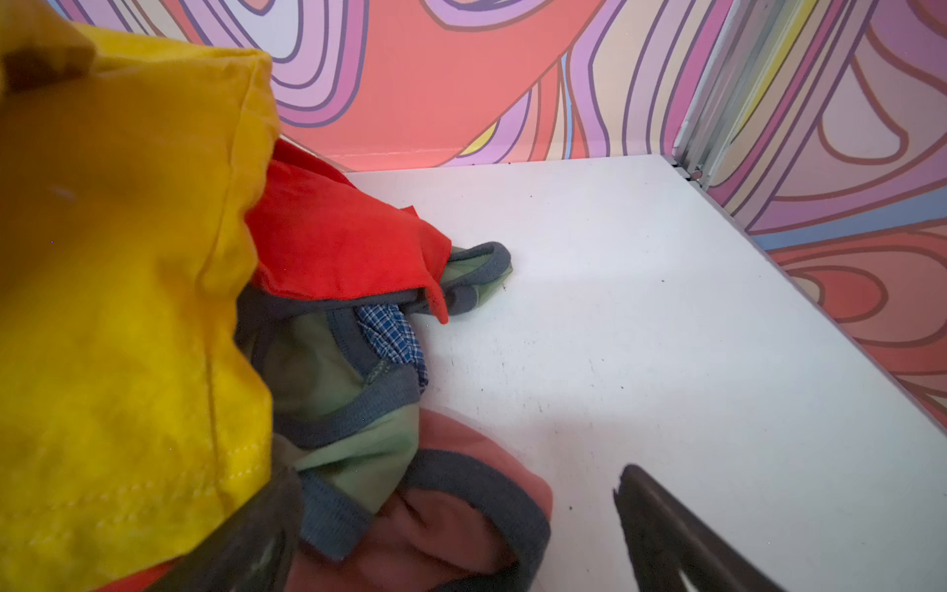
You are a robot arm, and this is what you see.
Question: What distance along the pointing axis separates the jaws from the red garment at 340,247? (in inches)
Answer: 3.7 in in the pointing direction.

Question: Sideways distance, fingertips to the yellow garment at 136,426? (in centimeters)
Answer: My estimate is 8.4 cm left.

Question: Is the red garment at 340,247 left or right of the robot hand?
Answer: For the red garment at 340,247, it's left.

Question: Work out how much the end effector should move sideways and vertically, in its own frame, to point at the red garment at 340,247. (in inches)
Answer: The gripper should go 2.1 in left and 1.3 in up.

